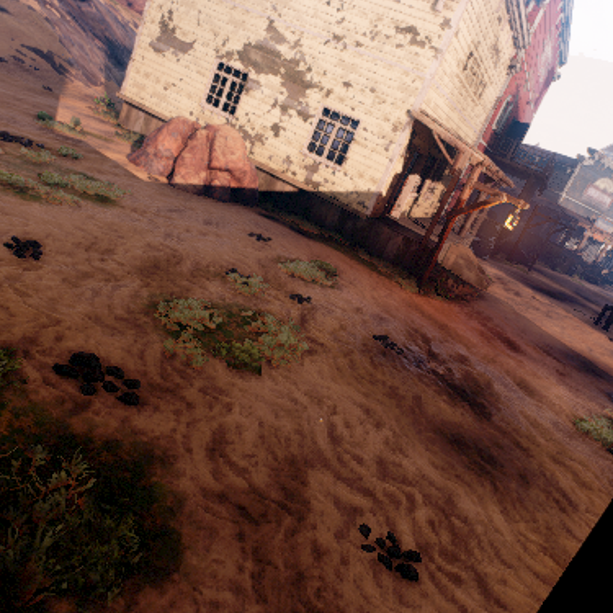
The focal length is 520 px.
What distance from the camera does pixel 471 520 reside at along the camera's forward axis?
17.0 feet

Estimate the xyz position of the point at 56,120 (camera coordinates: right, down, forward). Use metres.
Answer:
(-7.17, -5.38, 14.87)

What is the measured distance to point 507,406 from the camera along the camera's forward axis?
8574mm

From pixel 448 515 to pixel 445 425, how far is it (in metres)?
1.92

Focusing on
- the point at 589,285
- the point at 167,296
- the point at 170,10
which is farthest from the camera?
the point at 589,285

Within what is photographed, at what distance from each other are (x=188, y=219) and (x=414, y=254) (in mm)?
6536

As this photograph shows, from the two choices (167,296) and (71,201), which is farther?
(71,201)

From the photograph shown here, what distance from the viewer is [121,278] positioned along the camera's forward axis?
709 centimetres

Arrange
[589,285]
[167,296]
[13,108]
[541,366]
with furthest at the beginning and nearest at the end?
[589,285] → [13,108] → [541,366] → [167,296]

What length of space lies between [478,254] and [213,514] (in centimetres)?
2394

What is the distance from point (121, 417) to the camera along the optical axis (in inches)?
176

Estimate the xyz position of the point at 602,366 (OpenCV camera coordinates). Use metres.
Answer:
(7.97, 1.60, 14.08)

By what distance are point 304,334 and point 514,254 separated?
1050 inches

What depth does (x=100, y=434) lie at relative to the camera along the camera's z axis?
4.19 m

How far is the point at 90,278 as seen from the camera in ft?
22.2

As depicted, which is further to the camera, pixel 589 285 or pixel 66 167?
pixel 589 285

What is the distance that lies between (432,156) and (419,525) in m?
15.3

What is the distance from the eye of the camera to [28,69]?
64.0 feet

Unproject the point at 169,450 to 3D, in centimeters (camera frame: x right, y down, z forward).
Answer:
(-112, 117, 436)

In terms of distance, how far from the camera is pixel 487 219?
25.2m

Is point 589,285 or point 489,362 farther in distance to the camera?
point 589,285

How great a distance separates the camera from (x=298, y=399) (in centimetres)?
600

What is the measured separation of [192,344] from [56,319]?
1442mm
